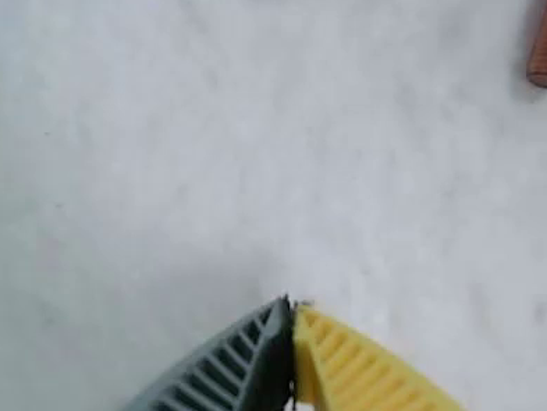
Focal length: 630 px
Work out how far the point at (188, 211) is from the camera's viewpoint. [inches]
5.9
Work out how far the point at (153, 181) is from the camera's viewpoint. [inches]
5.9
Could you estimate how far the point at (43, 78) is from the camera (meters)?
0.158
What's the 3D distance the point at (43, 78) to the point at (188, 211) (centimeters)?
4.9
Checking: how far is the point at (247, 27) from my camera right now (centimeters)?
15.4
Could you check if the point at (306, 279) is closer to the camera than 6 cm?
no
